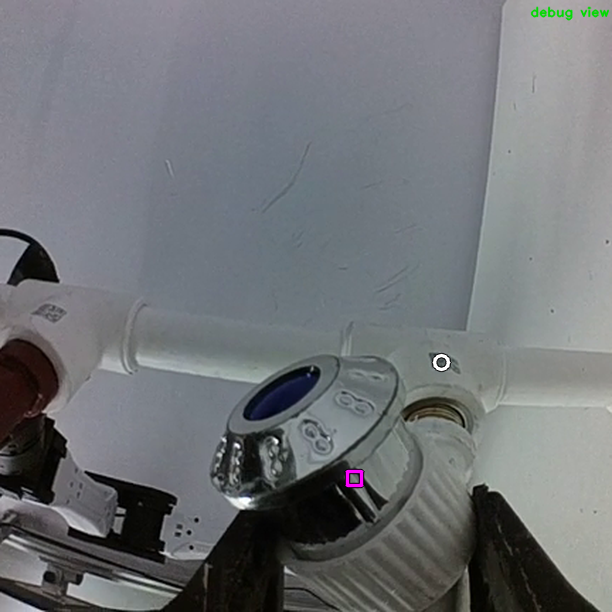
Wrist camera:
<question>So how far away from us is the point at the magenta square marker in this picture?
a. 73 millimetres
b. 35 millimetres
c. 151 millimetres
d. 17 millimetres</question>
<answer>a</answer>
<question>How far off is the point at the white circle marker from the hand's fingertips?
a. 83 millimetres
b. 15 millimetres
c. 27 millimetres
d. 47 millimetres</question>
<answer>a</answer>
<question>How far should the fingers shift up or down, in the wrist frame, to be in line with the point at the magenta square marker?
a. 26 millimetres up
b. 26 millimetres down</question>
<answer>a</answer>
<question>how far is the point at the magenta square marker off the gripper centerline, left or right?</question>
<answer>5 millimetres to the left</answer>
